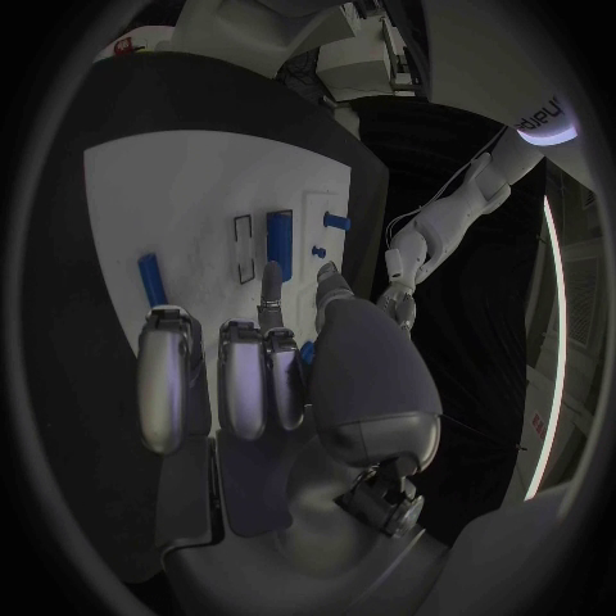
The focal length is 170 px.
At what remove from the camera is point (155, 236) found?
0.329 ft

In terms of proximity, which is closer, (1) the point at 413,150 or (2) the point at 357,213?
(2) the point at 357,213

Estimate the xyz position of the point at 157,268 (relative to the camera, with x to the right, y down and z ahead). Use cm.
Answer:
(-11.0, -2.3, 10.1)

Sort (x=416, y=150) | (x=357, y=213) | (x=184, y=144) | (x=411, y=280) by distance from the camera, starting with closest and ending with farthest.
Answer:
1. (x=184, y=144)
2. (x=411, y=280)
3. (x=357, y=213)
4. (x=416, y=150)

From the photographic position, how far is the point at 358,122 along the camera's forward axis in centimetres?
102.1

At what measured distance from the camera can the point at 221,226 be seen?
0.478ft

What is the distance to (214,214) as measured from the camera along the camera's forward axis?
0.137 metres

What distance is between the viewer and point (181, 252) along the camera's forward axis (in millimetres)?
122

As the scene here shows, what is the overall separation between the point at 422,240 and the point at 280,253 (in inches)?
12.46

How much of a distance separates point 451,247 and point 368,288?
396mm

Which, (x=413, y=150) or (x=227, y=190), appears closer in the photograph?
(x=227, y=190)

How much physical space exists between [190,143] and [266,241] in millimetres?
117

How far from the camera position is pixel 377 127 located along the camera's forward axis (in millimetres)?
964

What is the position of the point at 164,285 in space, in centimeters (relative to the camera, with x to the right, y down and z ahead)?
(-11.5, -1.4, 11.6)

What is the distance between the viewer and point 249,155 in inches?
5.70

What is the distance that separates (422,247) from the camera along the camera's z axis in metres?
0.307

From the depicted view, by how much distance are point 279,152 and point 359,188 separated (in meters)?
0.272

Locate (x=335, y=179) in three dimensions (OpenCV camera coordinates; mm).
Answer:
(57, -184, 275)

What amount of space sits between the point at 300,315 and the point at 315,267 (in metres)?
0.070

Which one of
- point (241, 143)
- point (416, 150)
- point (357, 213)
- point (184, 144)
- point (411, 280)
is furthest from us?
point (416, 150)

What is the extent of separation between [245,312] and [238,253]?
61 millimetres

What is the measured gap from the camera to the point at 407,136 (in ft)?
2.899

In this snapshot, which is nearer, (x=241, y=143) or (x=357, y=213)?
(x=241, y=143)
